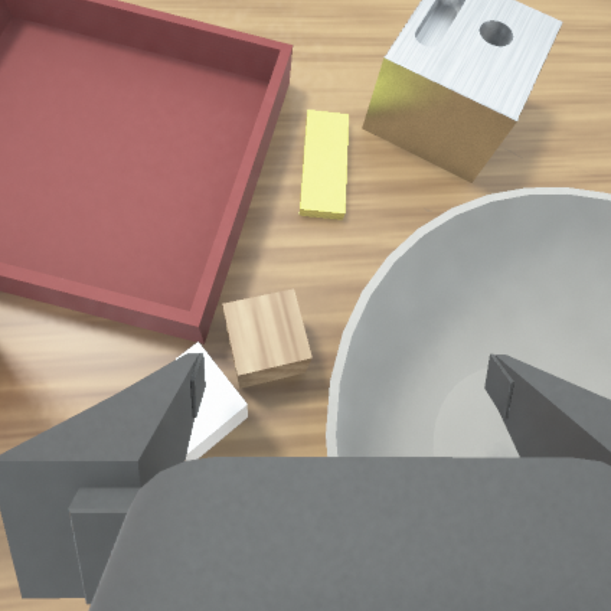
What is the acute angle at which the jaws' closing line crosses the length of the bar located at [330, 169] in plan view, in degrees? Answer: about 86 degrees
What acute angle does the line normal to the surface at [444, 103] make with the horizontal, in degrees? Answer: about 0 degrees
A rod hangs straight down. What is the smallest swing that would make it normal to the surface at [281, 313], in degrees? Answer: about 0 degrees
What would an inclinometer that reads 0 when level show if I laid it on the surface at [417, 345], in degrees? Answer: about 45 degrees
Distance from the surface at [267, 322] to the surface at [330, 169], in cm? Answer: about 9.7 centimeters
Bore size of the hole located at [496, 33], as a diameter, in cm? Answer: about 1.7 centimeters
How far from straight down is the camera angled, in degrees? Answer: about 19 degrees
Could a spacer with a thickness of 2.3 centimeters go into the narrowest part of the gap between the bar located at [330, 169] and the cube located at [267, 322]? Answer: yes
